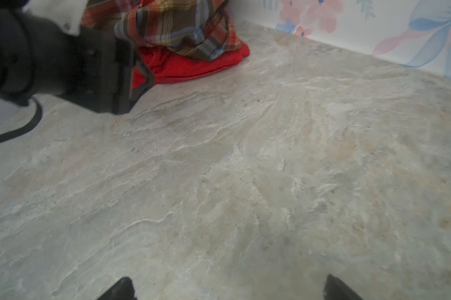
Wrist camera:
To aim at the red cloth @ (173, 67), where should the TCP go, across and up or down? 10.4 cm to the left / 8.1 cm up
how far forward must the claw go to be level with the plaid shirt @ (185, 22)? 33.1 cm
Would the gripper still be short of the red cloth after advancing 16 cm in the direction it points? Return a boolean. true
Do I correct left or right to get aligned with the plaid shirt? left
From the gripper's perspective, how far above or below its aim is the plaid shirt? 14.3 cm up
